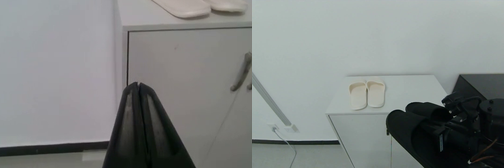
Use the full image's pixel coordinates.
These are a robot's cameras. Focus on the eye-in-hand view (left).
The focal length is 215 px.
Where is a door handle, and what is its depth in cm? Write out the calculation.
Location: (242, 72)
Edges: (234, 91), (251, 52)
Span in the image = √((251 − 234)² + (91 − 52)²) = 43 px
True span ≈ 7.9 cm
Distance from the camera = focal length × true span / span in the image = 215 × 7.9 / 43 = 39.5 cm
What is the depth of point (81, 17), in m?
0.561
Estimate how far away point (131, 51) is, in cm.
33.8
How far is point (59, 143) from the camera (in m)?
0.894
